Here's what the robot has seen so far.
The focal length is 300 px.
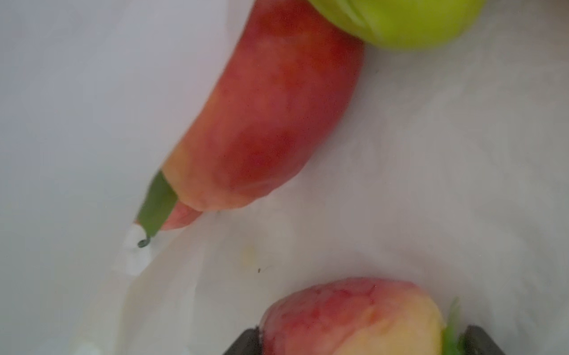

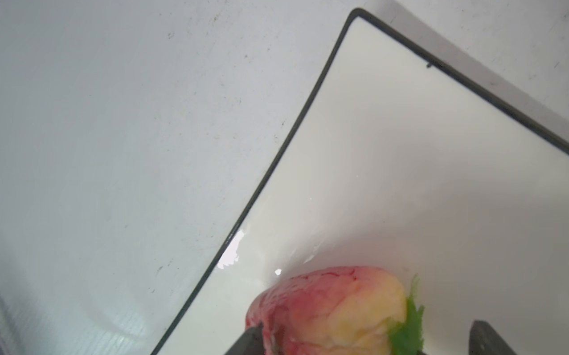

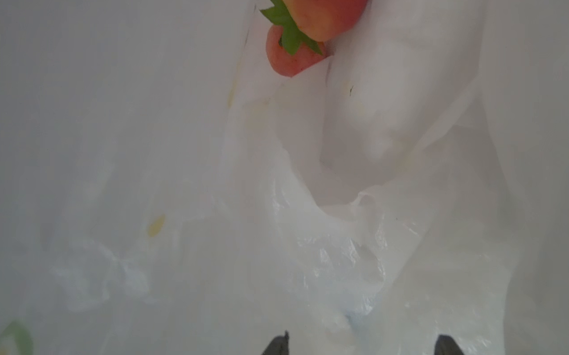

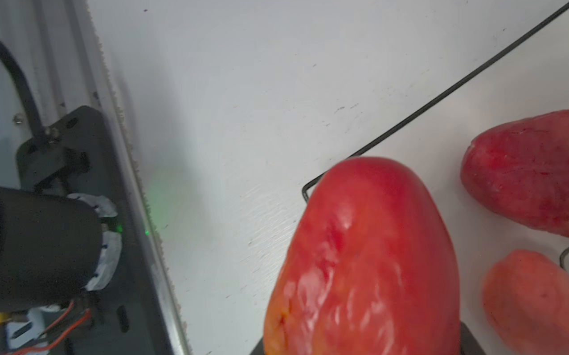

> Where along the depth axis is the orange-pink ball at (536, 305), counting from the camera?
About 4.4 in
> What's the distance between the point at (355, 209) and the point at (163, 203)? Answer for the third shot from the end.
About 4.6 in
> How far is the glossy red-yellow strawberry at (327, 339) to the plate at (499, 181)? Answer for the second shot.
About 3.3 in
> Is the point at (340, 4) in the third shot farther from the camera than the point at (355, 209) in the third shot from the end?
Yes
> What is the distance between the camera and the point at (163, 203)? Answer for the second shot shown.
About 7.6 in
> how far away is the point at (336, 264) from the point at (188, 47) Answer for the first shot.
About 4.2 in
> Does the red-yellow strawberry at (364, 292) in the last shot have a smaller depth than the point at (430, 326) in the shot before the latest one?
Yes
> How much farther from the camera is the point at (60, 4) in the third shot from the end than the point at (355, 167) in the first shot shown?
5.7 in
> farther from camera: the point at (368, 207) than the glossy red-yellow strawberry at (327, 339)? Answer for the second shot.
Yes
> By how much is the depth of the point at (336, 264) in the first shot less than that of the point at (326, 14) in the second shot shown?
1.3 in
